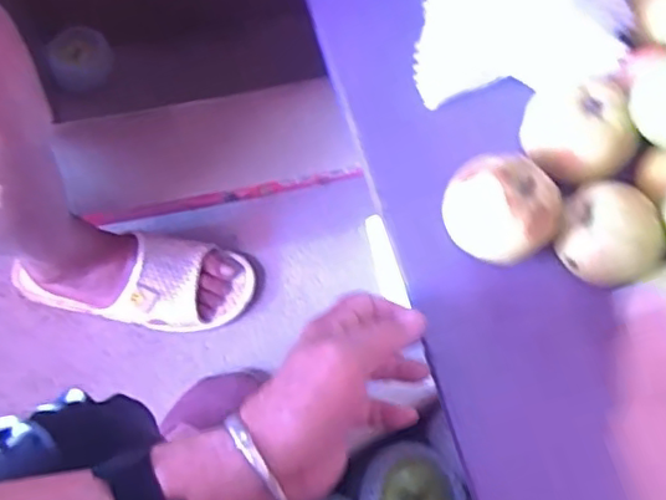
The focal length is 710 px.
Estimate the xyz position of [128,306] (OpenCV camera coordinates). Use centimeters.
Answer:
(-23.1, 6.4, 78.8)

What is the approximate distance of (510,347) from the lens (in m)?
0.437

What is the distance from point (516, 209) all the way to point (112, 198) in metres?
0.478

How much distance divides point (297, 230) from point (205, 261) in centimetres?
13.0

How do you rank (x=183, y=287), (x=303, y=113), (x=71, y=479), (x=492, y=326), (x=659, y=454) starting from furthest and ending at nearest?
(x=183, y=287)
(x=303, y=113)
(x=492, y=326)
(x=71, y=479)
(x=659, y=454)

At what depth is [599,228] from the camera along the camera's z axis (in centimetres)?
41.2

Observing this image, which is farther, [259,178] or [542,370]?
[259,178]

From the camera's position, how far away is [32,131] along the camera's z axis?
16.42 inches

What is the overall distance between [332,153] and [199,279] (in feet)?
0.739

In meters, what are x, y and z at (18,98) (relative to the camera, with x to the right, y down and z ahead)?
(-0.184, -0.088, 0.404)

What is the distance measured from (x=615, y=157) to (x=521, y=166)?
6.4cm

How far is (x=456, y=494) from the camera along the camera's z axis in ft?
1.927

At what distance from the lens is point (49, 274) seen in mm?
715

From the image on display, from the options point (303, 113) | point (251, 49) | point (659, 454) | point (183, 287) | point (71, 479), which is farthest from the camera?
point (251, 49)

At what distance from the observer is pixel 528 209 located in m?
0.402

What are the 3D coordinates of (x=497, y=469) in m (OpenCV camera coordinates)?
(0.096, 0.128, 0.420)

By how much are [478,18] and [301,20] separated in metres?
0.453

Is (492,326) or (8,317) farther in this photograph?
(8,317)

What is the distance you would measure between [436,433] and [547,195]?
271 mm

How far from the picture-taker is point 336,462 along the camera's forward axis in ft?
1.100

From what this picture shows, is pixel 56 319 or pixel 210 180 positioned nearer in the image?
pixel 210 180

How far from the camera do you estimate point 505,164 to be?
1.335 ft

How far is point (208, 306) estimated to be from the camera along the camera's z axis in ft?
2.679
